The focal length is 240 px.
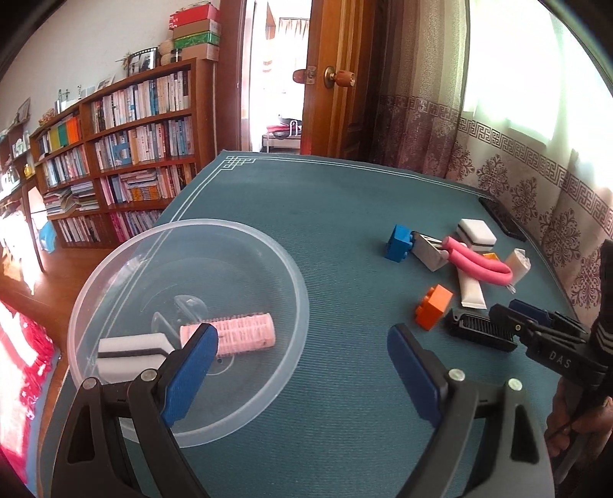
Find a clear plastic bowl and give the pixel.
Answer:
(295,299)

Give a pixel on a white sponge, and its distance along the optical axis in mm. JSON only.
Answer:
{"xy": [130, 351], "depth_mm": 116}

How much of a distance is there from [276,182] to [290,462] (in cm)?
39.6

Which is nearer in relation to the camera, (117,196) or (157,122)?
(157,122)

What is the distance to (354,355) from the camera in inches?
7.06

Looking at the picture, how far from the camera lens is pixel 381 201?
37.6cm

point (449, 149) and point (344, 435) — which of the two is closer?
point (344, 435)

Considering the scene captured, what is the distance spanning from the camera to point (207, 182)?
392 mm

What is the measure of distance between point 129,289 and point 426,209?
46.1cm

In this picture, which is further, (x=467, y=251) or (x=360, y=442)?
(x=467, y=251)

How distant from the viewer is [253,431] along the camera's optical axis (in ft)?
0.424

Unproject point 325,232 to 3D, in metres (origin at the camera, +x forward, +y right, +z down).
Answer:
(0.298, 0.030, -0.037)

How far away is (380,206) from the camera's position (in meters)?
0.362

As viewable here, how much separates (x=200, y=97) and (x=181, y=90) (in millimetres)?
131

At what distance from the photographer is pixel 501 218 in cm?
38.2

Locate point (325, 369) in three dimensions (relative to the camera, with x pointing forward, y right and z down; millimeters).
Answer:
(170, 18, 84)

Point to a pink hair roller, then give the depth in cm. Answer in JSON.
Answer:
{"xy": [245, 331], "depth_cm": 16.0}

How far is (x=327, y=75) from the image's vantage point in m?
0.488

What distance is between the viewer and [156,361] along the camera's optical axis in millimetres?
117

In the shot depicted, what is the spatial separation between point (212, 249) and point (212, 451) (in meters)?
0.196
